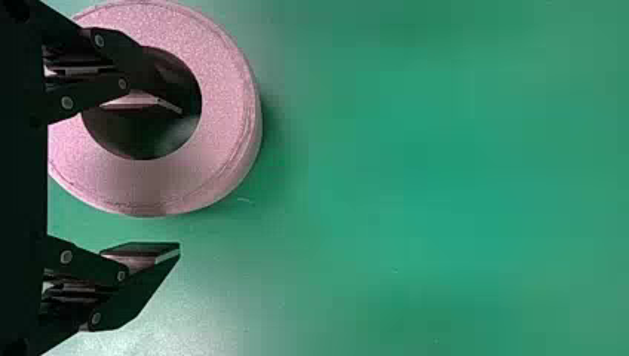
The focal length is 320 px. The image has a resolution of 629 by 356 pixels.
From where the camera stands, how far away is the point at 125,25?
0.445ft

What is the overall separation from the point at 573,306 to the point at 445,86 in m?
0.17

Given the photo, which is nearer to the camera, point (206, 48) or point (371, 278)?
point (206, 48)

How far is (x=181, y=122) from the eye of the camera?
18.8 centimetres

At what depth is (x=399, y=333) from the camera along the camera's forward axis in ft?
0.67

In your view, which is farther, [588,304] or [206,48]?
[588,304]

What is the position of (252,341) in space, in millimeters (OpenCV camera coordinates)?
(-39, 99, 196)

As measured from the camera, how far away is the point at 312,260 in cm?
20.1

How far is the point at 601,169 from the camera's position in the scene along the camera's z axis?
0.732 ft

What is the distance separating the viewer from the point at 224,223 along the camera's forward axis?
198 mm

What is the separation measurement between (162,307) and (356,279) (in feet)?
0.40

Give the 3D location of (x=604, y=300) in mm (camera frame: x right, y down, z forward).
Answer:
(200, 83, 220)

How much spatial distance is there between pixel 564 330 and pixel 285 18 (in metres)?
0.28

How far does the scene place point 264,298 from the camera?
0.20m

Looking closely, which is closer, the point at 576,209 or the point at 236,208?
the point at 236,208

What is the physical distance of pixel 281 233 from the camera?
200mm

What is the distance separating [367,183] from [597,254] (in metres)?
0.17

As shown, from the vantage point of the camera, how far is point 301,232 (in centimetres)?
20.1

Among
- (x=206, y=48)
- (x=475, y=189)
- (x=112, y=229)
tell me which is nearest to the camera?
(x=206, y=48)

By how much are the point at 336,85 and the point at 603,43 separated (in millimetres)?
197

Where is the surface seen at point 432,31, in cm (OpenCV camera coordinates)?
(7.8, -10.0, 21.2)

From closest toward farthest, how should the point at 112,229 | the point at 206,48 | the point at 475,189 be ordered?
the point at 206,48
the point at 112,229
the point at 475,189

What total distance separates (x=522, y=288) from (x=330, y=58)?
0.655 feet
